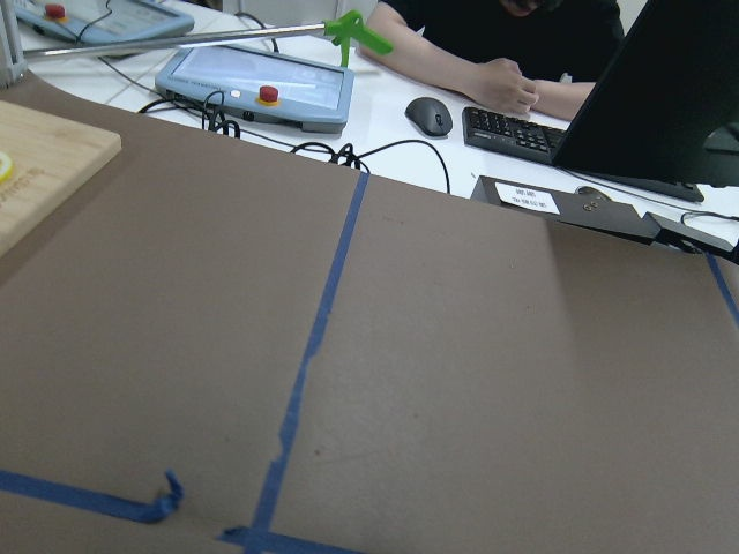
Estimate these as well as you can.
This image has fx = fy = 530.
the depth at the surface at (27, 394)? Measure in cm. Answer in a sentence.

That's 31.4 cm.

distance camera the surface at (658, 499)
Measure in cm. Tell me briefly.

35.9 cm, roughly.

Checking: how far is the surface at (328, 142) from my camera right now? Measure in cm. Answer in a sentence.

That's 82.4 cm.

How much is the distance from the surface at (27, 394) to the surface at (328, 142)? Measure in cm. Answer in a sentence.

My estimate is 59.5 cm.

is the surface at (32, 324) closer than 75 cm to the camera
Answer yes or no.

Yes.

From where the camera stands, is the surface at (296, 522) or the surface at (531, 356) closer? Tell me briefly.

The surface at (296, 522).

